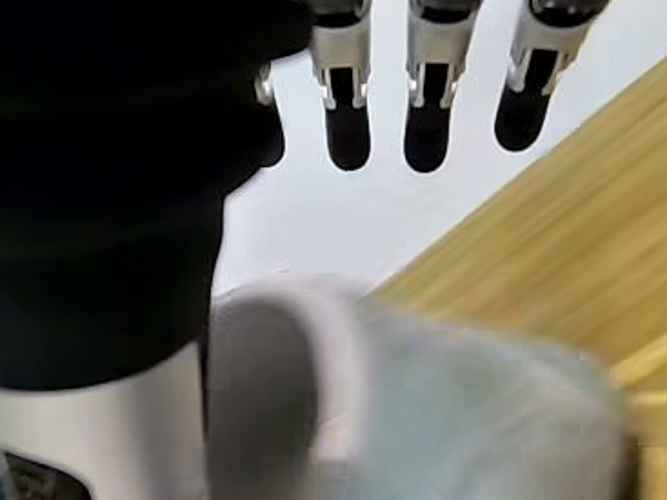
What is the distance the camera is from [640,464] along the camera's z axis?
10.9cm

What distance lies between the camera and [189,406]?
0.074 meters

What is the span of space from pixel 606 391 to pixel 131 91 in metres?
0.122

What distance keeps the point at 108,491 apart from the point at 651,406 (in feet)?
0.372

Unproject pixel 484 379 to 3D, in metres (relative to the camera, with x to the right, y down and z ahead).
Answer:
(0.023, 0.019, 0.085)

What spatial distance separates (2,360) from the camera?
0.060m

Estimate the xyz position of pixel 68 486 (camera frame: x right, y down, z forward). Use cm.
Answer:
(-3.4, 3.0, 7.1)

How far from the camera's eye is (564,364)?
0.128 meters

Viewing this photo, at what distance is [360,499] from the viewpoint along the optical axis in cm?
6.0

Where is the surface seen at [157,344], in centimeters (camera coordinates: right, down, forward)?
(-2.0, 1.1, 6.5)

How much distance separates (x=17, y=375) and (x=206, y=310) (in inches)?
0.86

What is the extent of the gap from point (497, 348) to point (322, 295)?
1.46 inches

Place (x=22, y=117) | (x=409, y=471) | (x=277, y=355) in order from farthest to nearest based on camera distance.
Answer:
(x=277, y=355) → (x=409, y=471) → (x=22, y=117)

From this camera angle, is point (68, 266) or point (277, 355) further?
point (277, 355)

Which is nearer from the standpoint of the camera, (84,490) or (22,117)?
(22,117)

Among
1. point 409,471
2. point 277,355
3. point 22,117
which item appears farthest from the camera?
point 277,355

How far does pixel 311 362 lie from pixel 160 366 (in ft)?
0.095

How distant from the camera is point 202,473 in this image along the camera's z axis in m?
0.086

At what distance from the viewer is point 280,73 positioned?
0.320m

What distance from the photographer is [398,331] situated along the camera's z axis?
0.243ft

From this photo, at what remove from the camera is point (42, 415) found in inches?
2.54

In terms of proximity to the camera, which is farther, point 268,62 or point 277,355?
point 277,355

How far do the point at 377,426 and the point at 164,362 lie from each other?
0.026m
